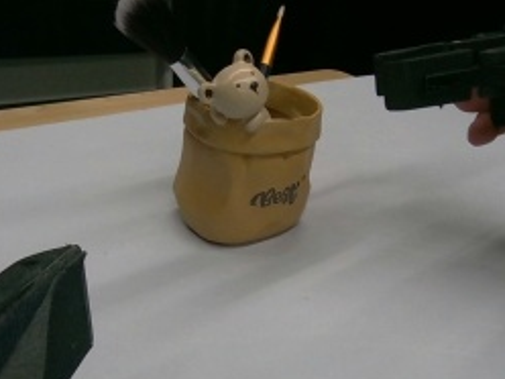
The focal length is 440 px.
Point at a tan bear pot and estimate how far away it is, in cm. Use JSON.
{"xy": [243, 176], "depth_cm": 23.7}
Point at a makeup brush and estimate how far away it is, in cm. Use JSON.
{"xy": [143, 21], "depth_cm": 20.2}
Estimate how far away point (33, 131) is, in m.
0.360
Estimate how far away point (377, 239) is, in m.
0.290
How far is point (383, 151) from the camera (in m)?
0.412
